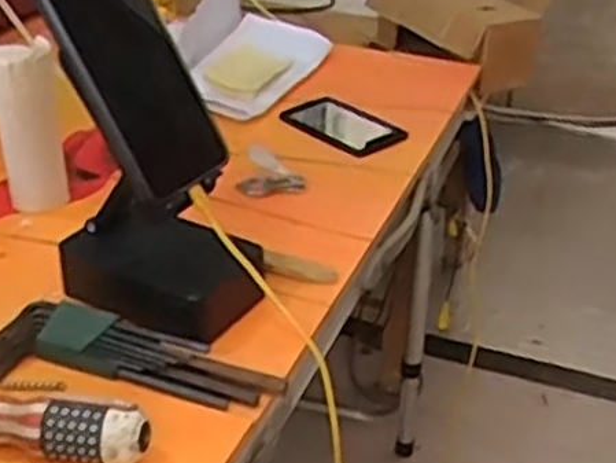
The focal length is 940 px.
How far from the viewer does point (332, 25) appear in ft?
4.124

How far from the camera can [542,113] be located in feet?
7.166

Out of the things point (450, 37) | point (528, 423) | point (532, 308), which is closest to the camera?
point (450, 37)

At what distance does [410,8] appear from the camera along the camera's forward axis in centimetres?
106.1

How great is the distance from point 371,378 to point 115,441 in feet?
3.184

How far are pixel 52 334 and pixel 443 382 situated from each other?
89.6cm

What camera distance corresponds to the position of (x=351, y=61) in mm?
994

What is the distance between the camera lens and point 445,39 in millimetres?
1061

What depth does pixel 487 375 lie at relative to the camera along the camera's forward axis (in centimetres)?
139.8

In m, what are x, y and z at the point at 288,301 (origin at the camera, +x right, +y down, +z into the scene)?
(-0.013, 0.046, 0.619)

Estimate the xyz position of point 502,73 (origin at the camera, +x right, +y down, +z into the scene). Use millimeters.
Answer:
(209, -169, 1009)

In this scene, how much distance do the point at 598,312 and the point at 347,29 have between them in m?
0.625

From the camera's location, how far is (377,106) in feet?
2.984

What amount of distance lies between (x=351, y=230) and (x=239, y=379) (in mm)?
208

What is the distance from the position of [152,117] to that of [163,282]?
108 mm

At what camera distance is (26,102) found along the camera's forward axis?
680 millimetres

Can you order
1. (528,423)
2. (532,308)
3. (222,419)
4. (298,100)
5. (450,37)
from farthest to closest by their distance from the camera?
(532,308) > (528,423) > (450,37) > (298,100) > (222,419)

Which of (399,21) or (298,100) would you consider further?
(399,21)

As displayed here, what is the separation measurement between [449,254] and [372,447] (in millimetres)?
458

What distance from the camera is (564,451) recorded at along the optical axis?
130.2 cm

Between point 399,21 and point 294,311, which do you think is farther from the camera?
point 399,21

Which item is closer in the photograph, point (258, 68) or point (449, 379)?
point (258, 68)

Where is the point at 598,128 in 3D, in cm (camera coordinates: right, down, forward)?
(66.4, -23.5, 214.3)
